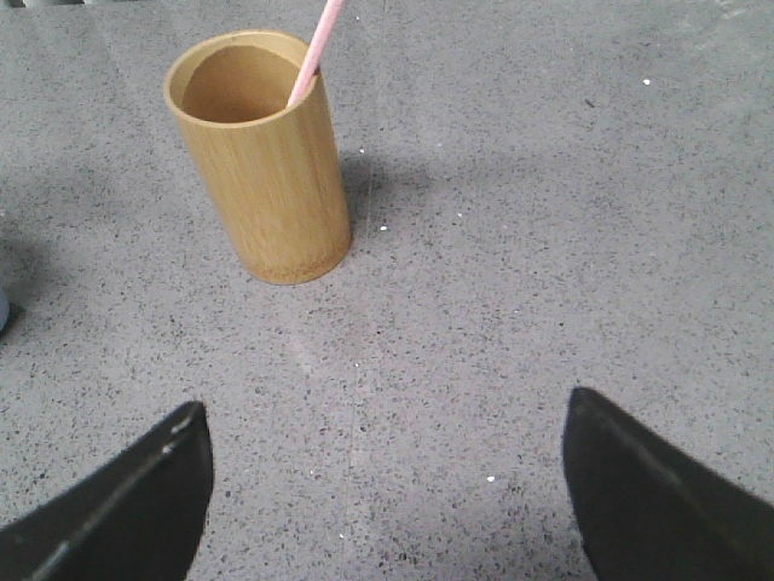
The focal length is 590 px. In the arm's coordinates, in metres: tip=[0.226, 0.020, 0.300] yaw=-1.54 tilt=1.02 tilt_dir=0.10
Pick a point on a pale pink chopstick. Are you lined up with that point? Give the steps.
Pale pink chopstick: at (316, 47)
Spot straight below the gripper: below the image
Error right in the image ≈ -0.038 m
Error up in the image ≈ 0.214 m
Image right, in the arm's axes = (cos(yaw), sin(yaw)) = (cos(-1.54), sin(-1.54)) = (0.031, -1.000)
Image up, in the arm's axes = (-sin(yaw), cos(yaw)) = (1.000, 0.031)
Move = error right * image right + error up * image up = -0.038 * (0.031, -1.000) + 0.214 * (1.000, 0.031) = (0.213, 0.045) m
New position = tip + move = (0.226, 0.020) + (0.213, 0.045) = (0.439, 0.065) m
Length of the move = sqrt(0.213^2 + 0.045^2) = 0.218 m
Lined up (within 0.02 m)? 0.218 >= 0.02, so no
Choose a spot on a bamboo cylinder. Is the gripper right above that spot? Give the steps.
Bamboo cylinder: at (269, 159)
Spot straight below the gripper: below the image
Error right in the image ≈ -0.068 m
Error up in the image ≈ 0.182 m
Image right, in the arm's axes = (cos(yaw), sin(yaw)) = (cos(-1.54), sin(-1.54)) = (0.031, -1.000)
Image up, in the arm's axes = (-sin(yaw), cos(yaw)) = (1.000, 0.031)
Move = error right * image right + error up * image up = -0.068 * (0.031, -1.000) + 0.182 * (1.000, 0.031) = (0.180, 0.074) m
New position = tip + move = (0.226, 0.020) + (0.180, 0.074) = (0.406, 0.094) m
Length of the move = sqrt(0.180^2 + 0.074^2) = 0.195 m
Lined up (within 0.02 m)? 0.195 >= 0.02, so no
